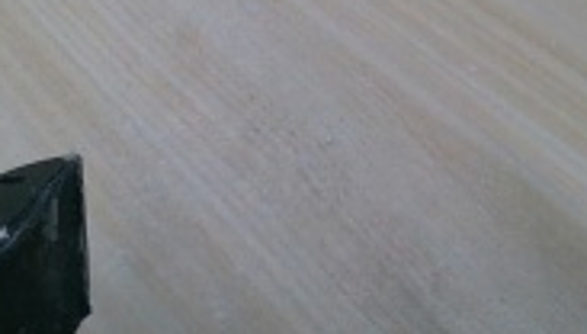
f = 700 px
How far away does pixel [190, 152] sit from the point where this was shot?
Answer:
Roughly 5.6 in.
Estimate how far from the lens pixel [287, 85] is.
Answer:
It's roughly 6.0 in from the lens.
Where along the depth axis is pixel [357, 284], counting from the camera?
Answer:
Maybe 5.2 in.
